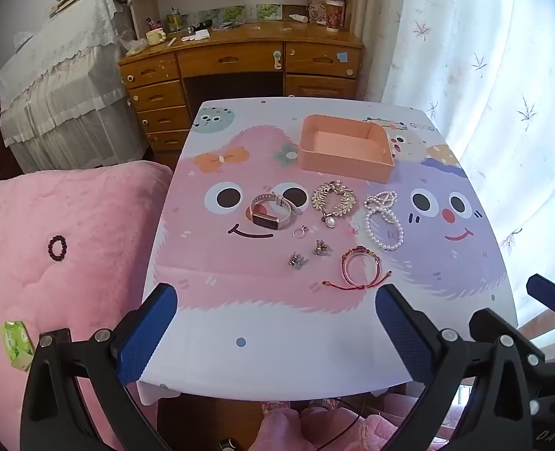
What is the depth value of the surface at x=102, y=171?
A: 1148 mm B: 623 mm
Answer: B
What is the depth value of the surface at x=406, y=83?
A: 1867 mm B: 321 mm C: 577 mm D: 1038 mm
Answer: C
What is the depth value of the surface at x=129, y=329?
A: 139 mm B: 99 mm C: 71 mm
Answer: C
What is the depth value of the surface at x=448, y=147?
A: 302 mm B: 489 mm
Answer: B
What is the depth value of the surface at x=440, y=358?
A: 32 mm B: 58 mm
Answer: B
